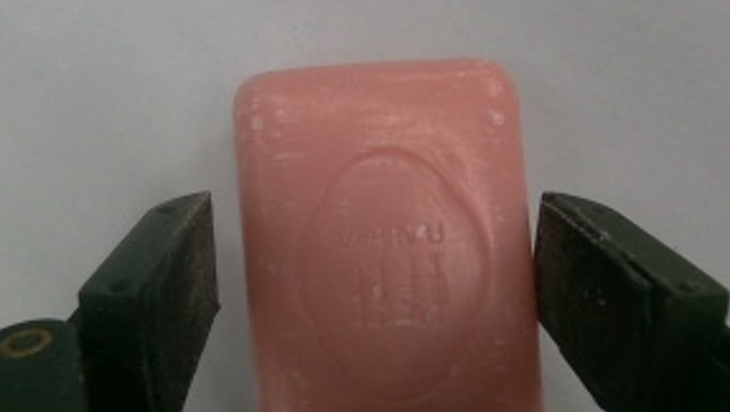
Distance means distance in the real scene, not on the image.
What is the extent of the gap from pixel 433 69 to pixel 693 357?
0.057 metres

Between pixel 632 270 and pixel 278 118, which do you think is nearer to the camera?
pixel 632 270

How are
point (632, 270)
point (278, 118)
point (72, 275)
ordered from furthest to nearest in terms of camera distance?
point (72, 275) > point (278, 118) > point (632, 270)

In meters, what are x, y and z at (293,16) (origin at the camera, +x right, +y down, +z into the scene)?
(-0.016, -0.042, 0.123)

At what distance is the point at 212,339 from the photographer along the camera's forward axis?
120 mm

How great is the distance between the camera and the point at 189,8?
12.2cm

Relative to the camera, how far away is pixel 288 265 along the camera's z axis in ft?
0.305

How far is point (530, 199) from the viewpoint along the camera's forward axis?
12.4 centimetres

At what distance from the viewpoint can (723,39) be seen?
12.6 centimetres

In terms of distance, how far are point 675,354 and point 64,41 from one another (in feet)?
0.426

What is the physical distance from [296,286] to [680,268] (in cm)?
5.6

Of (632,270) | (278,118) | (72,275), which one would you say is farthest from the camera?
(72,275)

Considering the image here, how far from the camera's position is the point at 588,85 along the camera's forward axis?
0.410 ft

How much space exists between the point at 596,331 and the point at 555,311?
0.033 ft

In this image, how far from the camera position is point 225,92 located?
0.399ft

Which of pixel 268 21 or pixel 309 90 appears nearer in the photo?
pixel 309 90

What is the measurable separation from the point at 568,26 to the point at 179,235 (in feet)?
0.315

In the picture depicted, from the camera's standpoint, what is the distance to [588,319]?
0.261 ft

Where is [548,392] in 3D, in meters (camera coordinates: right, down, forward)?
(0.040, 0.041, 0.122)

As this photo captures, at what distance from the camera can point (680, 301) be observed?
0.066m

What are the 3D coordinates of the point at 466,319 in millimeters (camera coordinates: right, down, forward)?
(17, 19, 94)

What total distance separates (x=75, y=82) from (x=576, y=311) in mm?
112
